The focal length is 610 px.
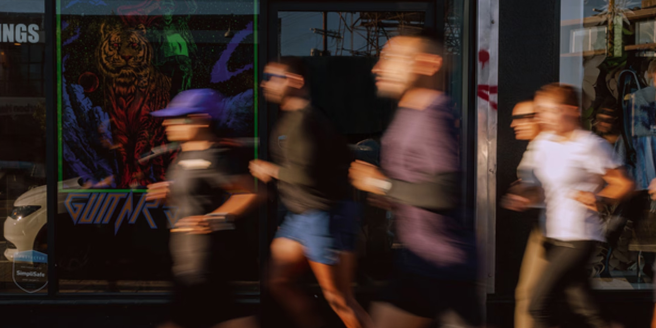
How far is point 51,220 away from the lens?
18.3 ft

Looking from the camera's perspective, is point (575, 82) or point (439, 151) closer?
point (439, 151)

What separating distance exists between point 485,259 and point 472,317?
250 centimetres

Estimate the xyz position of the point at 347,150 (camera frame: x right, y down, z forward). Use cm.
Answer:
(13, -8, 396)

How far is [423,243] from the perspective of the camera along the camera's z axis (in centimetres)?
298

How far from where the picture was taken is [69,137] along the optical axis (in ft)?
18.4

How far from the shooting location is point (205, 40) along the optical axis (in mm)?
5626

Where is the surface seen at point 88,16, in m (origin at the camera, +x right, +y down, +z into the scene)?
(-2.20, -1.35, 5.59)

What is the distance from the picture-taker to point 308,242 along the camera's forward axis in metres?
3.79

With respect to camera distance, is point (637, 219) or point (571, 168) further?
point (637, 219)

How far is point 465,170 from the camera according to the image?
18.2ft

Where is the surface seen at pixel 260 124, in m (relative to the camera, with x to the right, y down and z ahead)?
(-0.62, -0.36, 5.57)

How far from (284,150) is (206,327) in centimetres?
120

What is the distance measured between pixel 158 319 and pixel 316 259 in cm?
228

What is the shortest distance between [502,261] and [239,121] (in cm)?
270

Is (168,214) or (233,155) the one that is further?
(168,214)

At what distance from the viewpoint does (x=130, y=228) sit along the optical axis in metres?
5.67

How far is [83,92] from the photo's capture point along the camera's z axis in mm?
5600

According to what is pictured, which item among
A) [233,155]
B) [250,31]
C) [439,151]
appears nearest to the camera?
[439,151]

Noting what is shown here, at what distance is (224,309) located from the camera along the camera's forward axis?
3.50 meters

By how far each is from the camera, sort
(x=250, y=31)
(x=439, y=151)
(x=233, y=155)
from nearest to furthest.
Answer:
(x=439, y=151), (x=233, y=155), (x=250, y=31)

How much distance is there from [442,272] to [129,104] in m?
3.76

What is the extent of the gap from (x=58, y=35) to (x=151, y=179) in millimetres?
1540
